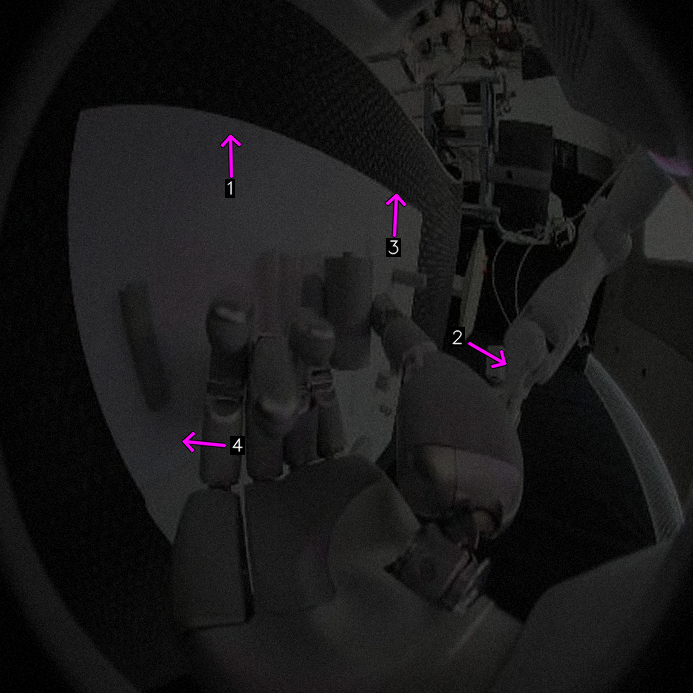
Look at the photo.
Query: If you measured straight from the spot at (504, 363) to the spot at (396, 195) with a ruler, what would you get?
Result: My estimate is 29.4 cm.
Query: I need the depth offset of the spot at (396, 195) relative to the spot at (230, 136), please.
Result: Estimated 14.7 cm.
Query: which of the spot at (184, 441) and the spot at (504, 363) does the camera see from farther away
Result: My answer is the spot at (504, 363).
